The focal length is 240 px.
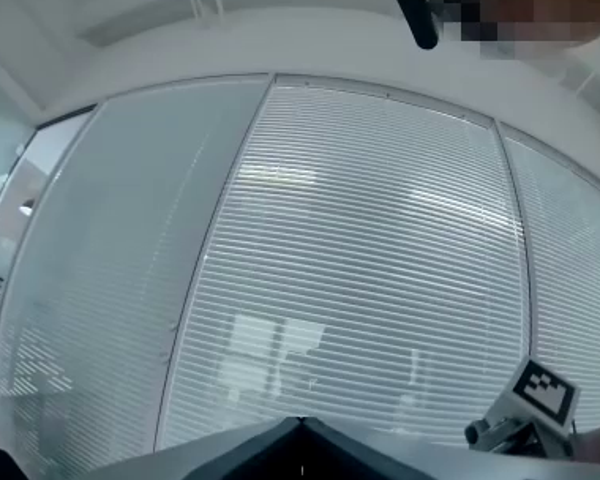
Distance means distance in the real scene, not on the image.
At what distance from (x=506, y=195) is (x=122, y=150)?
169.9 centimetres

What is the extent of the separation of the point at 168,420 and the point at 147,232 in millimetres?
631

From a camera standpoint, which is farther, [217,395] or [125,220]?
[125,220]

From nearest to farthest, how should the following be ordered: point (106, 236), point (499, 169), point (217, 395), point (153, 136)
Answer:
point (217, 395)
point (106, 236)
point (499, 169)
point (153, 136)

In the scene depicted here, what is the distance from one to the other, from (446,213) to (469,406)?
24.67 inches

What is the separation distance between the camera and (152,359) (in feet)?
1.88

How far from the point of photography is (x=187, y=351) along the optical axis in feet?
1.93

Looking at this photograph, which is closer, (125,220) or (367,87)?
(125,220)

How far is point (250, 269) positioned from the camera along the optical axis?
2.290 feet

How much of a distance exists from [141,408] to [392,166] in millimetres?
1166

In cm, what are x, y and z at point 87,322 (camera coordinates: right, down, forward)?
(-75.1, 24.6, 63.1)

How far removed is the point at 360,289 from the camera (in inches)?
25.93

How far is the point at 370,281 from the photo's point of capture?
2.195 feet

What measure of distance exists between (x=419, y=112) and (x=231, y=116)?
2.744 feet

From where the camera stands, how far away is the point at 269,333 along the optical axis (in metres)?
0.61

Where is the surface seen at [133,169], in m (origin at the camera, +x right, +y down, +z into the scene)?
(-0.713, -0.341, 0.938)

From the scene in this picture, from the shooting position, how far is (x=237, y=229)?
0.76 meters

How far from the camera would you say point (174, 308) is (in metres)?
0.64

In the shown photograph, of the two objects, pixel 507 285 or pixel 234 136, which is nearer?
pixel 507 285

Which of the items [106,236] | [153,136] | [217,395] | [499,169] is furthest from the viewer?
[153,136]

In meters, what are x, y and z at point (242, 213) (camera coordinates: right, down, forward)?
(-0.188, -0.089, 0.789)

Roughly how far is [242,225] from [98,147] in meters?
1.04

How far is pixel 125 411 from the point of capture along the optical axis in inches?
19.45
